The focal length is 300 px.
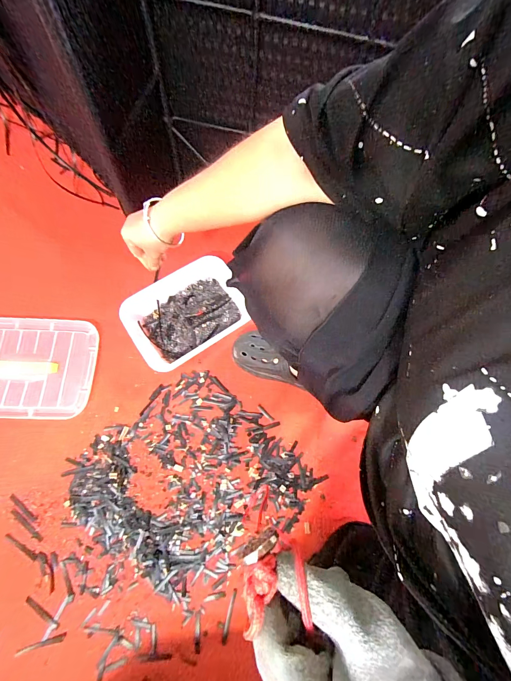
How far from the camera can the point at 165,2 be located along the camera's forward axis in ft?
1.812

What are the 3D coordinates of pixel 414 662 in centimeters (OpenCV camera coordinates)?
(9.2, 18.5, 17.3)

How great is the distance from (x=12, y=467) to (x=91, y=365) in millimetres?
270

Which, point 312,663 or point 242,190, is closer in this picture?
point 312,663

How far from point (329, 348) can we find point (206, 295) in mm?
539

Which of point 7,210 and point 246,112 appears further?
point 7,210

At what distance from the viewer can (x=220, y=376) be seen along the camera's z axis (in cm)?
76.7

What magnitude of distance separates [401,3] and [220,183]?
20.00 inches

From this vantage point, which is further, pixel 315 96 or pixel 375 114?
pixel 315 96

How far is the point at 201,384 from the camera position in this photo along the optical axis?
2.452 feet

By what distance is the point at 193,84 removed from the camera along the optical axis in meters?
0.678

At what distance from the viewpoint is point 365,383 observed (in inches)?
13.50

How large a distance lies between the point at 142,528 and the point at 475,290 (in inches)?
28.90

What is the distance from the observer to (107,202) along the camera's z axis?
931 millimetres

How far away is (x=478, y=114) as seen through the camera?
0.536 ft

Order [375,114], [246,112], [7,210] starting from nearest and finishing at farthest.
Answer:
1. [375,114]
2. [246,112]
3. [7,210]

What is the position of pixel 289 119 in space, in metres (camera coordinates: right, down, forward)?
(0.029, -0.191, 0.260)

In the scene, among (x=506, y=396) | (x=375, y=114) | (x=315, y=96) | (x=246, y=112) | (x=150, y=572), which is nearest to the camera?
(x=506, y=396)

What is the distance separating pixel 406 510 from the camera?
0.929ft

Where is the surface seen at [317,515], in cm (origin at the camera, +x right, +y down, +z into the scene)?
(13.9, 38.9, 67.0)

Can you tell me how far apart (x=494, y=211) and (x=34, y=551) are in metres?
0.911

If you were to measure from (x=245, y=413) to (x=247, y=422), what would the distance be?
22mm

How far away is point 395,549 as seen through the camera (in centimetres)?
30.8
